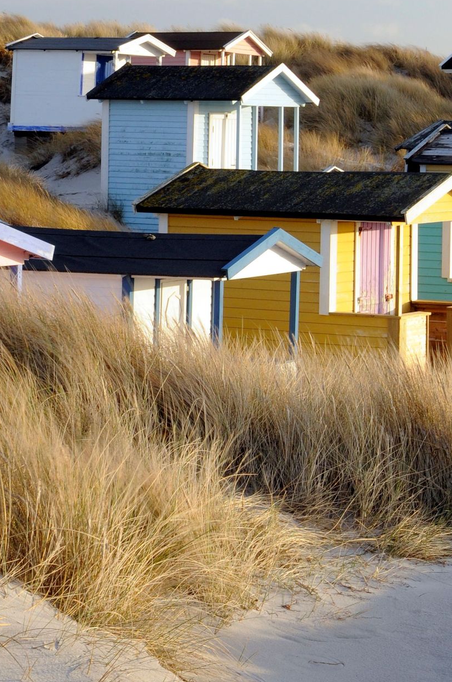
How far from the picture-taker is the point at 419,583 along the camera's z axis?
7462 millimetres

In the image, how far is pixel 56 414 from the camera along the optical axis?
26.2 ft

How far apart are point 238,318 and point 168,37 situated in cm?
2893

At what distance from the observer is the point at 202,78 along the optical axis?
31046mm

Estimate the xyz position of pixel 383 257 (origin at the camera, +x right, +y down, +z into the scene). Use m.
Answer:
(2.12, -1.13, 17.63)

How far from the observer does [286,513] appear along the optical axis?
8.08m

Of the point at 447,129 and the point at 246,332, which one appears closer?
the point at 246,332

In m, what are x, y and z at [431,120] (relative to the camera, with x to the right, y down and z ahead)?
(7.39, -7.92, 46.53)

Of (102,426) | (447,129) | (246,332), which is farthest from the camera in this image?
(447,129)

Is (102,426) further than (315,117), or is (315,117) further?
(315,117)

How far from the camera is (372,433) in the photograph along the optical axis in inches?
348

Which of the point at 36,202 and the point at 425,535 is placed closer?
the point at 425,535

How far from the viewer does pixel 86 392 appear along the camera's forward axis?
8094mm

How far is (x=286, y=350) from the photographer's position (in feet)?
38.2

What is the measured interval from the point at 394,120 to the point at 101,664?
4345 centimetres

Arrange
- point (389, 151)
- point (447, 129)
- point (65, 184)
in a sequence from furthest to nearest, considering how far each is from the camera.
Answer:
point (389, 151), point (65, 184), point (447, 129)

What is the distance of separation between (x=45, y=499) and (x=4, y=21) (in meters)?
52.0

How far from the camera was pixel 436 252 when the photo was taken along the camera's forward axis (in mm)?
20893

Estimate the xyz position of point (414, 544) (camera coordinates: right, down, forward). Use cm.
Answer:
(112, 120, 792)

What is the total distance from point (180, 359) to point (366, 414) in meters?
1.37

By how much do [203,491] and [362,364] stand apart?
3.74 m

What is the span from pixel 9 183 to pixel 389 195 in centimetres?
1591

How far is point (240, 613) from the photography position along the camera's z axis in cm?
650
